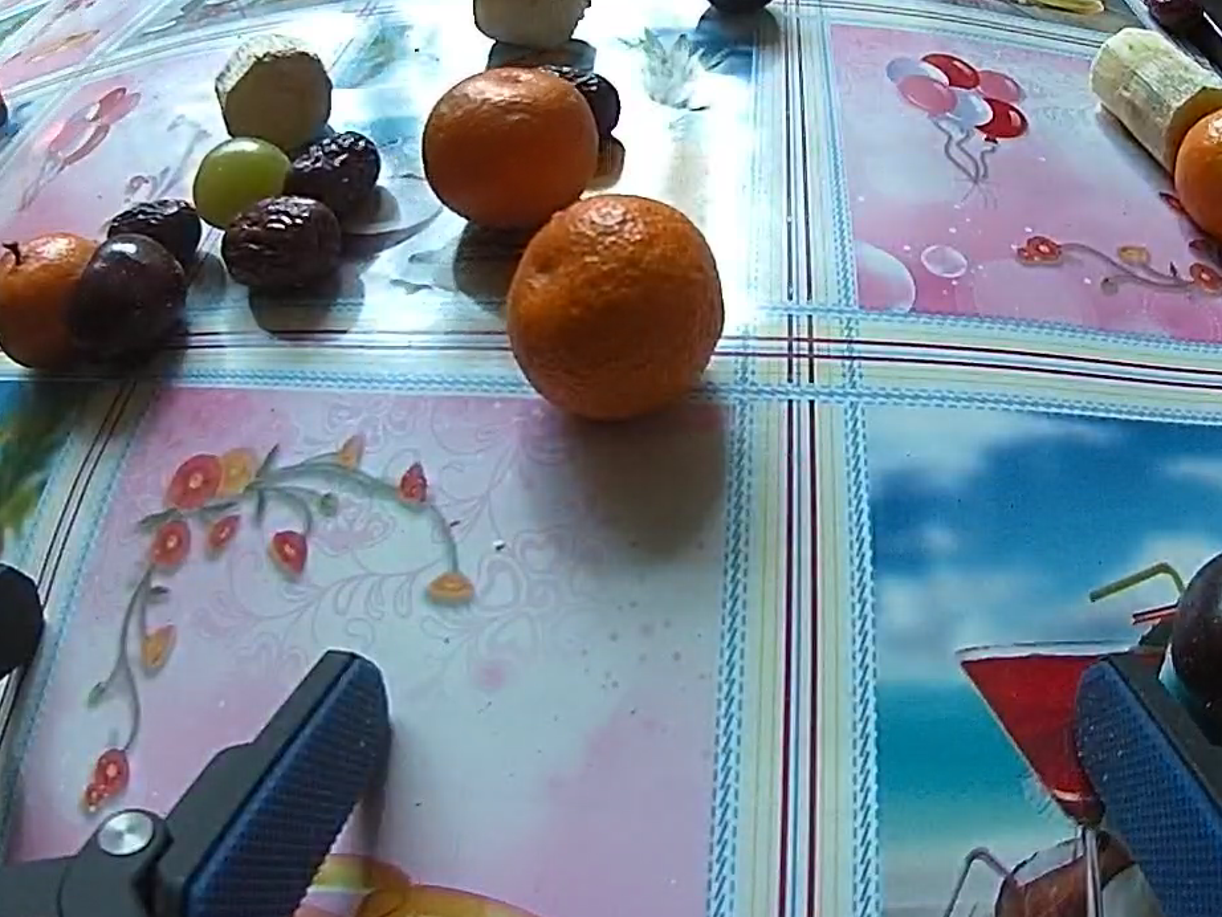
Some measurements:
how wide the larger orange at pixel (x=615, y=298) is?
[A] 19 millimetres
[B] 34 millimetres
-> [B] 34 millimetres
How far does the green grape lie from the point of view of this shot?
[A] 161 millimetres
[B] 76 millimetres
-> [A] 161 millimetres
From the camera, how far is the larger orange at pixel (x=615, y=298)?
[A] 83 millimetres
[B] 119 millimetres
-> [B] 119 millimetres
